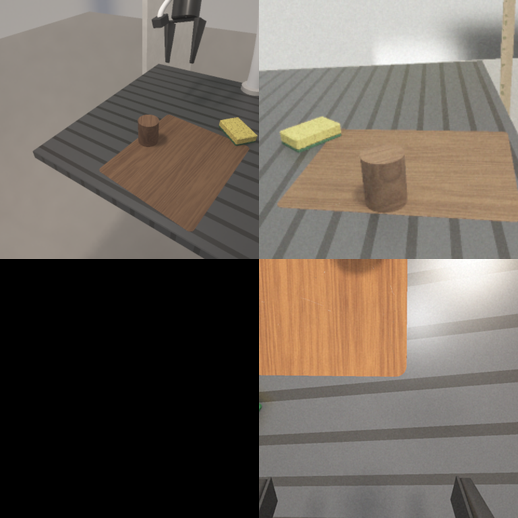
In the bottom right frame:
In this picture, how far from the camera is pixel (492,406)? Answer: Around 28.0 centimetres.
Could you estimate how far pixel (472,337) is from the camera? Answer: Around 27.4 centimetres.
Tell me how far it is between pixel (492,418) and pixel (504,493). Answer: Around 7.8 centimetres.
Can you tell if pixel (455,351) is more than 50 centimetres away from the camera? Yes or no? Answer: No.
